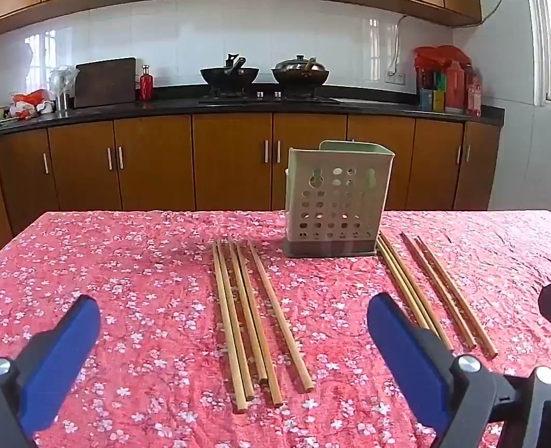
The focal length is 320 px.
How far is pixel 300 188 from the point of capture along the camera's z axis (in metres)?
0.39

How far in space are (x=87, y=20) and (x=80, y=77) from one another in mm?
413

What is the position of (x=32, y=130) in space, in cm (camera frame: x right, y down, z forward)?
(-121.8, -46.9, 123.6)

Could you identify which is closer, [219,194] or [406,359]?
[406,359]

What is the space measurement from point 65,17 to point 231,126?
1.48 metres

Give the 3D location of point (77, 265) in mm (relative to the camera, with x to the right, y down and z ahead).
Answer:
(-257, 57, 362)

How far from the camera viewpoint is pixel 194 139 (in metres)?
1.42

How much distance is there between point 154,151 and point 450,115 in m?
1.64

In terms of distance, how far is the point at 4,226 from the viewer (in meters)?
1.35

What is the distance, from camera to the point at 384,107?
5.231 ft

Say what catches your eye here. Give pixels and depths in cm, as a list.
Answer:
- counter [132,443]: 16.7 cm

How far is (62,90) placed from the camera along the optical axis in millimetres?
1570

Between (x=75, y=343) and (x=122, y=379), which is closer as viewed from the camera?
(x=75, y=343)

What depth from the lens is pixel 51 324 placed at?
0.26 metres

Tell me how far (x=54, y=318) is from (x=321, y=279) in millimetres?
306

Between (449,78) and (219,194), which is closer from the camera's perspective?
(219,194)

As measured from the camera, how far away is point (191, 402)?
0.21 m

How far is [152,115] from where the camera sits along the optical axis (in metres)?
1.34
